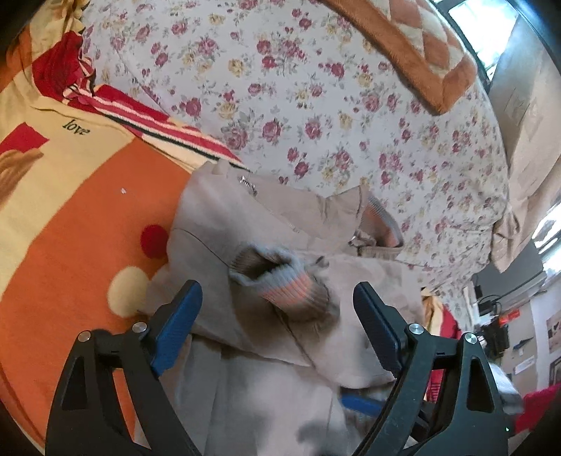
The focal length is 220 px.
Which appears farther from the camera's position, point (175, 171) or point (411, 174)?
point (411, 174)

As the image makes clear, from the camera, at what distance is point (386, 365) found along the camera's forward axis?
2.61 inches

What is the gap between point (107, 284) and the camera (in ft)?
0.372

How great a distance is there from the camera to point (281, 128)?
267 millimetres

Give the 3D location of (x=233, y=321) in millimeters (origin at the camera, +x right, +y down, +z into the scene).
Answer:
(-31, 64, 140)

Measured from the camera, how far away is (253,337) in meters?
0.140

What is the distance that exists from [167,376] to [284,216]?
217 millimetres

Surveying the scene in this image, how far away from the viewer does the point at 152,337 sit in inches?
2.53

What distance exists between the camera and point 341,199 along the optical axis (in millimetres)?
301

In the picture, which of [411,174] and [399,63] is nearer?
[399,63]

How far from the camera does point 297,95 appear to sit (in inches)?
10.05

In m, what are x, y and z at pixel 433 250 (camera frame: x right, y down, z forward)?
(0.378, 0.050, 0.427)

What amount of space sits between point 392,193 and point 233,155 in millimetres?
274

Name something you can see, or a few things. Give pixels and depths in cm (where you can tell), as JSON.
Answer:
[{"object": "orange blanket", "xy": [70, 218]}, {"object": "beige jacket", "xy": [245, 224]}, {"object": "floral quilt", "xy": [315, 105], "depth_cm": 26.4}]

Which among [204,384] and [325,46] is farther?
[325,46]

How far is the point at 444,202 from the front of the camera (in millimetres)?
403

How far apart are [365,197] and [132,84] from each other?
387 millimetres

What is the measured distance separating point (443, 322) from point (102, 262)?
2.248 ft
